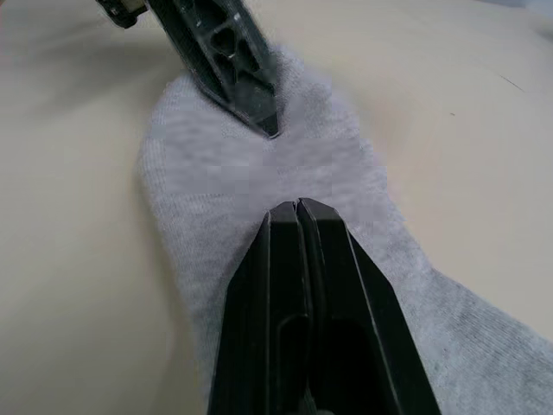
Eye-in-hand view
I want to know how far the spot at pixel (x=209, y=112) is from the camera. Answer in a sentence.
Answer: The range from the camera to the spot at pixel (x=209, y=112) is 128 mm.
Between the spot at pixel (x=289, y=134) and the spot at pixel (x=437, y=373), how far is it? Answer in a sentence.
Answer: The distance from the spot at pixel (x=437, y=373) to the spot at pixel (x=289, y=134) is 90 mm.
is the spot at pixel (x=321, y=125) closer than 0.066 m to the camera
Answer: nope
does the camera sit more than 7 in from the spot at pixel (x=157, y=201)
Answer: nope
